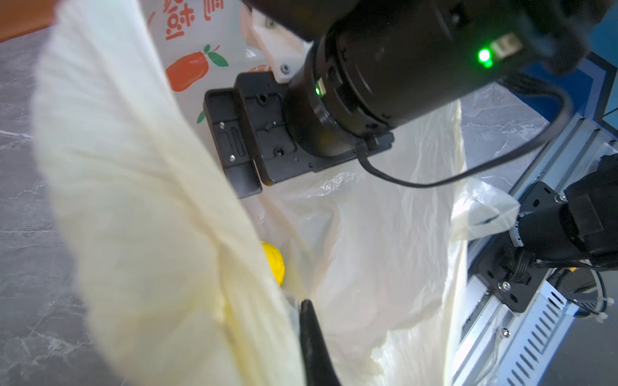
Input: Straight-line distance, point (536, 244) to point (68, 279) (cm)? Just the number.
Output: 57.6
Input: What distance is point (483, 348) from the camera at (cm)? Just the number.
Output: 26.1
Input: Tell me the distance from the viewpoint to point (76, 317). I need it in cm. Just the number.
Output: 23.6
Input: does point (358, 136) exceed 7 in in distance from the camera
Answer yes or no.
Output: No
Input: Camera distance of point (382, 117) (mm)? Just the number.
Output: 96
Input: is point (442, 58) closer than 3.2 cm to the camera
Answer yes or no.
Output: No
